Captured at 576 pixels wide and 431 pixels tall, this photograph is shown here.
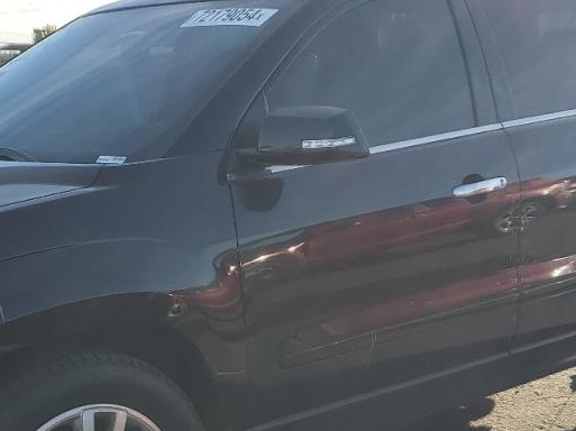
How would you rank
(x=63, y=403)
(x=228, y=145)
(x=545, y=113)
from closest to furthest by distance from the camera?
(x=63, y=403), (x=228, y=145), (x=545, y=113)

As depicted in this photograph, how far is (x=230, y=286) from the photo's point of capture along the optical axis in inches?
124

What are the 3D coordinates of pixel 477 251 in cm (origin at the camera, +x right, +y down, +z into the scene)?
(65, 13, 382)

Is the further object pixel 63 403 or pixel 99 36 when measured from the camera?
pixel 99 36

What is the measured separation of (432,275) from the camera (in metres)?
3.68

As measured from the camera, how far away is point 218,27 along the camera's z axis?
12.3 feet

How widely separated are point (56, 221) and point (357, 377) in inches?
46.0

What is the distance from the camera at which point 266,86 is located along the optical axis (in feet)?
11.3

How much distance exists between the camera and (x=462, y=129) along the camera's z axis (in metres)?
3.88

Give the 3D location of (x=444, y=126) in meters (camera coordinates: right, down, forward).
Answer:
(0.53, -0.30, 3.84)

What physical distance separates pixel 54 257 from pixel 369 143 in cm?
121

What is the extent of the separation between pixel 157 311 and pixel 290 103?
87 centimetres

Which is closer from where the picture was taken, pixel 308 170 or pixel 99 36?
pixel 308 170

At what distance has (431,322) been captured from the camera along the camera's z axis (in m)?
3.70

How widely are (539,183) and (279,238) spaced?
47.3 inches

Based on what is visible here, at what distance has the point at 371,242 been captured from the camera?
3.49 meters

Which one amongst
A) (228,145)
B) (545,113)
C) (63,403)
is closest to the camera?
(63,403)

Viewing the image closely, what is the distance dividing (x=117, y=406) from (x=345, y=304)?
0.87m

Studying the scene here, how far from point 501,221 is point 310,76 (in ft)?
2.87

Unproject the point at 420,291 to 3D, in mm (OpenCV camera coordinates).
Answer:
(434, 252, 3650)

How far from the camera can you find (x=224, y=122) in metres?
3.31

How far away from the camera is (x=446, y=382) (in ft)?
12.5

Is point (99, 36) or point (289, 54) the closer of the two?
point (289, 54)
